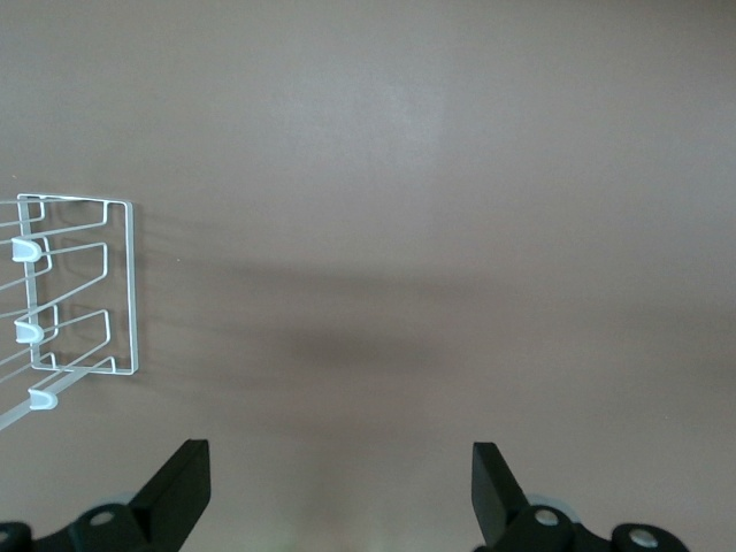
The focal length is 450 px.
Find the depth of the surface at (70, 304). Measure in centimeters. 58.1 cm
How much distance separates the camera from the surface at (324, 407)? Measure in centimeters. 61.0 cm
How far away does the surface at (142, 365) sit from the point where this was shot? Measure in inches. 23.5 in
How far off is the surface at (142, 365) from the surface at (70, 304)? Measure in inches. 4.8 in
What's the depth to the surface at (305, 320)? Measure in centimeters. 58.4 cm
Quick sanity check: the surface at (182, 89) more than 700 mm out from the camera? no
